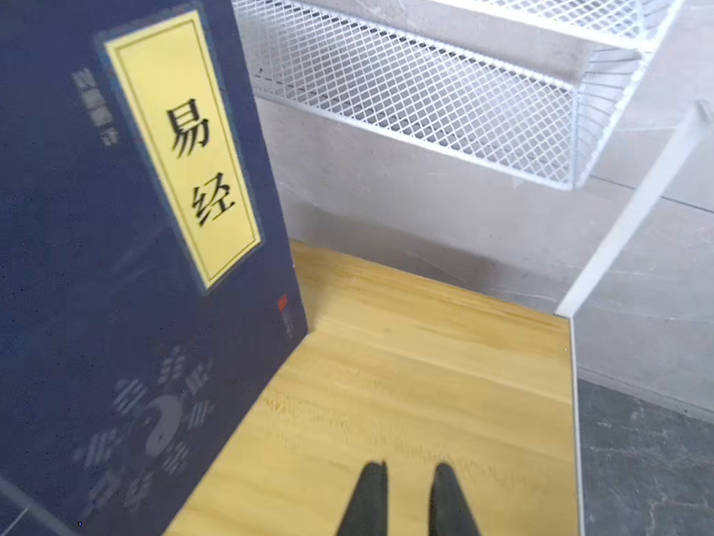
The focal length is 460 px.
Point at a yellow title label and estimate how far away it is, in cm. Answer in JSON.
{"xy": [162, 65], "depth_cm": 13.8}
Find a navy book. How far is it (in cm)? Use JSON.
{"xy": [44, 318], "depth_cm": 12.7}
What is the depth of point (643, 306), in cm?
46.1
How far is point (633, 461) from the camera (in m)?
0.458
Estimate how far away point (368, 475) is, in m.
0.088
